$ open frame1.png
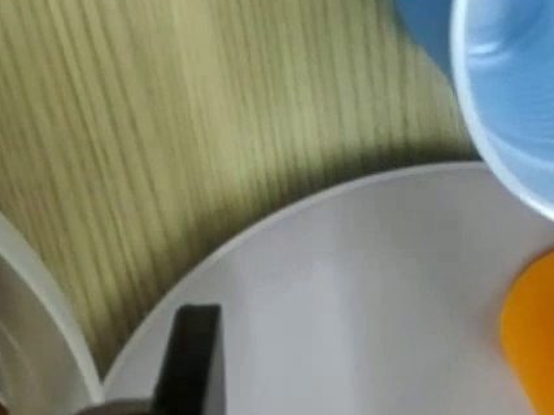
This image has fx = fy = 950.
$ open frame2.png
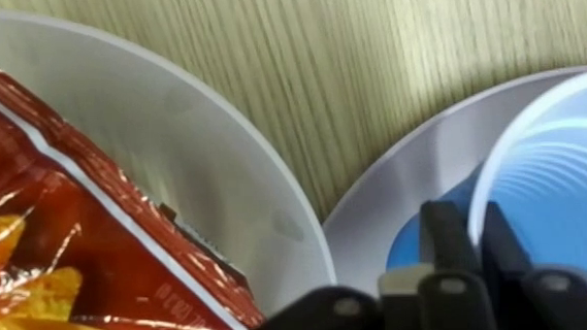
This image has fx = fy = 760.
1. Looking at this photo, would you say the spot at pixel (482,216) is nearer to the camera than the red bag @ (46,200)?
Yes
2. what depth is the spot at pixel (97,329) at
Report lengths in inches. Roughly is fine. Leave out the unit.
8
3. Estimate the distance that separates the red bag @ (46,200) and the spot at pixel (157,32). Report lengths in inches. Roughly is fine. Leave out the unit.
4
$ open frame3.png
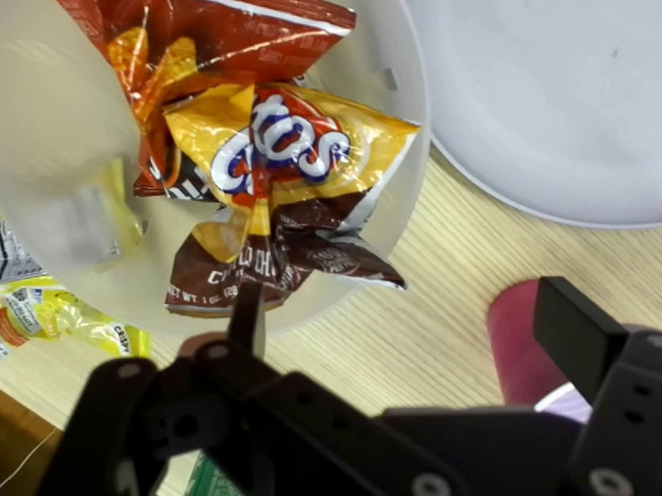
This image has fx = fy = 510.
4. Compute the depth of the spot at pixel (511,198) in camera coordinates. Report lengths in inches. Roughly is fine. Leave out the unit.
11
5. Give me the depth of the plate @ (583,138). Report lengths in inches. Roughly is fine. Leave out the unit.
11
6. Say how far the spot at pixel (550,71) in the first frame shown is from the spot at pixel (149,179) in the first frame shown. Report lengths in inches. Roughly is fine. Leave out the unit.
5
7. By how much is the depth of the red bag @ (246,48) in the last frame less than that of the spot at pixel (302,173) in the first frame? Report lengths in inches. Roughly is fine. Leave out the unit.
5
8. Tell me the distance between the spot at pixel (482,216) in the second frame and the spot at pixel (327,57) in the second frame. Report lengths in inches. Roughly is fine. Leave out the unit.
6
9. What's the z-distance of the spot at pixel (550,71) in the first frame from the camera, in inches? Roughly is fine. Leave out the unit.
11
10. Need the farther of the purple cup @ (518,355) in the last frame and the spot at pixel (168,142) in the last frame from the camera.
purple cup @ (518,355) in the last frame
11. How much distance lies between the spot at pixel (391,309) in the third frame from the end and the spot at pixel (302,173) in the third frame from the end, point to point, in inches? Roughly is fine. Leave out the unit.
2
